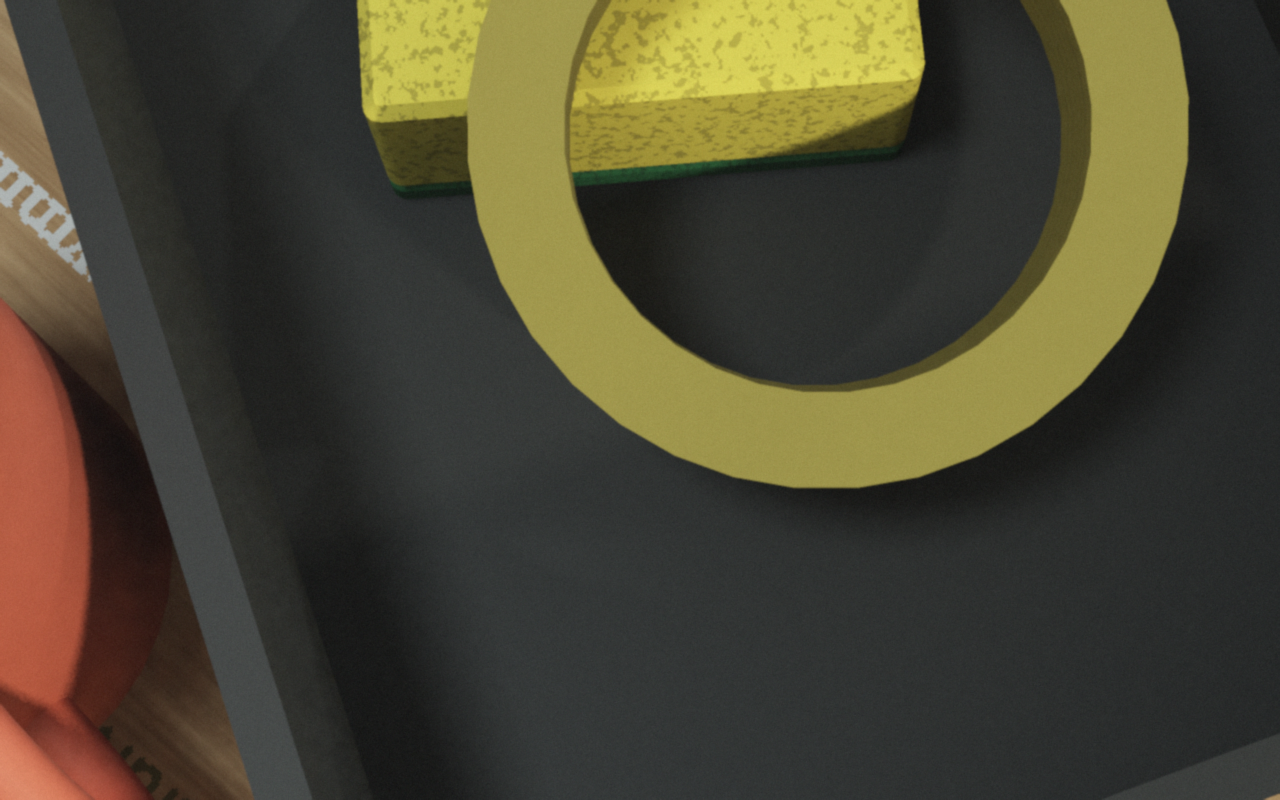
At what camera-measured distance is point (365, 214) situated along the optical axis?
0.387 metres

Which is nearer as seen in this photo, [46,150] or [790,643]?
[790,643]

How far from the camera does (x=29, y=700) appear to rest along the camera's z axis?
33.1 centimetres

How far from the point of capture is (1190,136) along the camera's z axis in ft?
1.270

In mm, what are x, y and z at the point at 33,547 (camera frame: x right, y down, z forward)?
(-80, 20, 301)

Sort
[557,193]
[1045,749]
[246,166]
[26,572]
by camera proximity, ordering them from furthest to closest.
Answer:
[246,166], [1045,749], [557,193], [26,572]

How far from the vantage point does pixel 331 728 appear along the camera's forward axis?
0.339m

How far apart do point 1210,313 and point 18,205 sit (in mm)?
204

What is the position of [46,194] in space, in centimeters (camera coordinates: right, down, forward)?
(-10.2, -3.5, 39.2)

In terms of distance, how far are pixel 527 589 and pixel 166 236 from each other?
0.081 m

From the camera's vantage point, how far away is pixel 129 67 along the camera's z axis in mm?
385

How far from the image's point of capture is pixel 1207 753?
36.2 centimetres

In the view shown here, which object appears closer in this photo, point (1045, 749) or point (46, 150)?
point (1045, 749)

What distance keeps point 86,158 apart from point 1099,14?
144 mm

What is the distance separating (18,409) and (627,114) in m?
0.111

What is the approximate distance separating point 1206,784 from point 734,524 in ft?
0.342

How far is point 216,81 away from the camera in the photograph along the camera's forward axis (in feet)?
1.289

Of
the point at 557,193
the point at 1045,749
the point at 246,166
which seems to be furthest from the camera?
the point at 246,166

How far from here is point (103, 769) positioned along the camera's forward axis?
1.112ft

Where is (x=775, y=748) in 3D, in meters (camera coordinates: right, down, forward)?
(0.022, 0.056, 0.363)

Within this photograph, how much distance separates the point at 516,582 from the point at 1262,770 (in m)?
0.129

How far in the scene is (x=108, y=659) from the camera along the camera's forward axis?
13.84 inches
